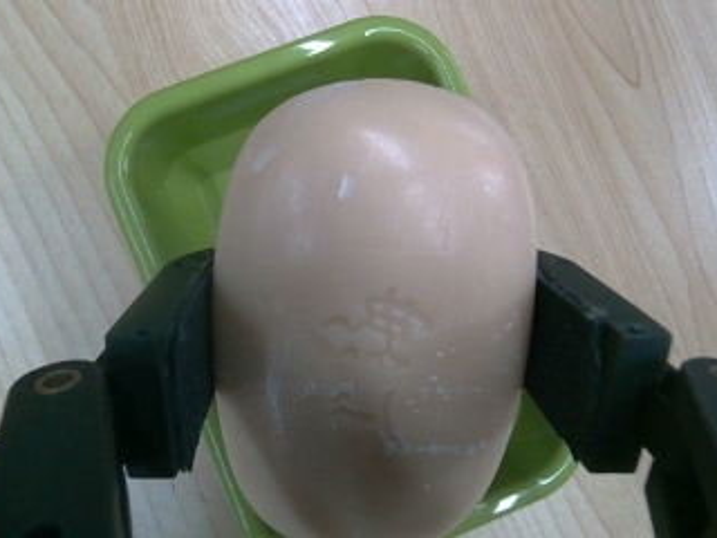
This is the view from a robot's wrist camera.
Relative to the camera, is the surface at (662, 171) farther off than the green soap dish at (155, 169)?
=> yes
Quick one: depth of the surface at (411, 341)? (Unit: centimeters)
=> approximately 7.7 centimeters
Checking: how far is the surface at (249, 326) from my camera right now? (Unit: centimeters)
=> approximately 8.0 centimeters
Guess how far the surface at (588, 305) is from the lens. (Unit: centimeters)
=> approximately 7.7 centimeters
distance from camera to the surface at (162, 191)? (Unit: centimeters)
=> approximately 12.8 centimeters
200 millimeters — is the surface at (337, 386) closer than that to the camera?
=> yes
